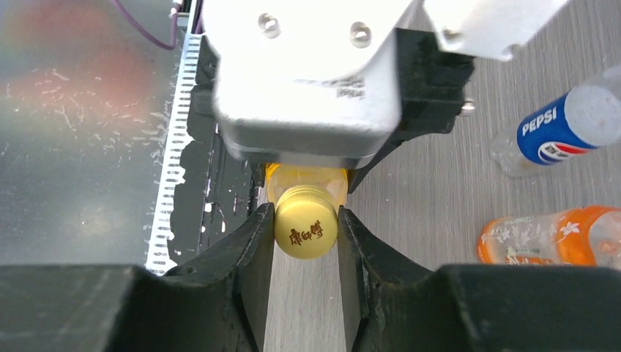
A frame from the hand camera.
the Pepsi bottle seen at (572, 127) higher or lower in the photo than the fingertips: higher
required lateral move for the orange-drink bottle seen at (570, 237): right
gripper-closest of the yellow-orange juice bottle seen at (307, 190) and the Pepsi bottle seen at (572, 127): the yellow-orange juice bottle
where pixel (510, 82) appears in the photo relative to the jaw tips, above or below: above
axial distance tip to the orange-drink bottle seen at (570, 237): 1.5 inches
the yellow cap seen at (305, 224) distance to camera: 5.5 inches
